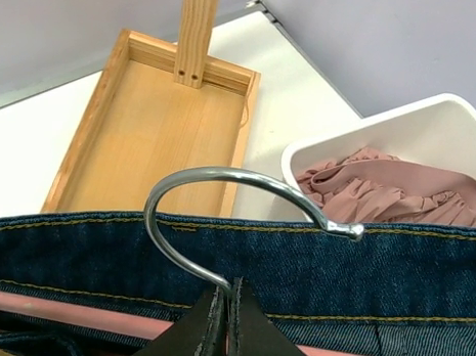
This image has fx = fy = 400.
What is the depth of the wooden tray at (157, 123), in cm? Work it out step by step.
Actual span ≈ 23.9 cm
Opposite edges: (95, 88), (244, 154)
Span in pixels = sqrt((244 - 95)^2 + (154 - 88)^2) = 163 px
Distance from the camera = focal length * actual span / span in pixels = 400 * 23.9 / 163 = 58.7 cm
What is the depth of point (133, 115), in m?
0.638
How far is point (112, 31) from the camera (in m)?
0.657
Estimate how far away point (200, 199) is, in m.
0.614
